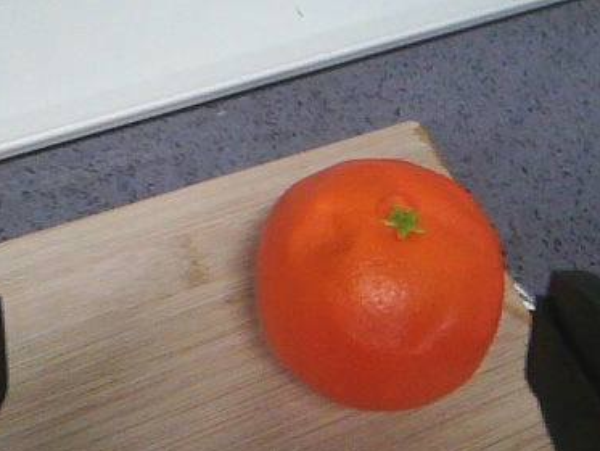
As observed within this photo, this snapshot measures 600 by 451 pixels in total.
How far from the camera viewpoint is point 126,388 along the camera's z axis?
0.780 ft

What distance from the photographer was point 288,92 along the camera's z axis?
30.8 centimetres

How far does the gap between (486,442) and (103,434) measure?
0.113 meters

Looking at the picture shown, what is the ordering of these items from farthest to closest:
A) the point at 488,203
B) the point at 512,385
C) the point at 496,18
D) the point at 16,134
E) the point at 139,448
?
the point at 496,18
the point at 488,203
the point at 16,134
the point at 512,385
the point at 139,448

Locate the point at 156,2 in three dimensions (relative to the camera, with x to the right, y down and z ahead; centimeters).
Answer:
(-5.9, -9.1, 31.4)

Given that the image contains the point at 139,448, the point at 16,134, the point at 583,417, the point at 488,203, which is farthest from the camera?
the point at 488,203

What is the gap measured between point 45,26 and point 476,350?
20.3 centimetres

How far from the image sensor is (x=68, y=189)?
0.904 ft

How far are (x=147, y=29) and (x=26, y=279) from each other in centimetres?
11.6

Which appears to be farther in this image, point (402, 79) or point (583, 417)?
point (402, 79)

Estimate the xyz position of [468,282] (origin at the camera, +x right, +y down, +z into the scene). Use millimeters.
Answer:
(44, 14, 210)

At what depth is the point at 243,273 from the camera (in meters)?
0.258

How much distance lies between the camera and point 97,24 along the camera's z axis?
305 mm

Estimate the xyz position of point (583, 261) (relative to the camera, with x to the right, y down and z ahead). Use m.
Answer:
(0.103, 0.013, 0.297)

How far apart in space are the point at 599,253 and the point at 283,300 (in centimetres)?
14.2

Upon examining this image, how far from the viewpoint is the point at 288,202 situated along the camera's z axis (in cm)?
22.7

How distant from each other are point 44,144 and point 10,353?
0.243 feet

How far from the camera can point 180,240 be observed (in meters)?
0.258

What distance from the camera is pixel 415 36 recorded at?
313 millimetres

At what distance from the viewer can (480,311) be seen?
21.1 centimetres

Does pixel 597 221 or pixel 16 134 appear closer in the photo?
pixel 16 134

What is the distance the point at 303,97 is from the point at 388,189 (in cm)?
10.2

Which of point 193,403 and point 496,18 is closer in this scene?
point 193,403
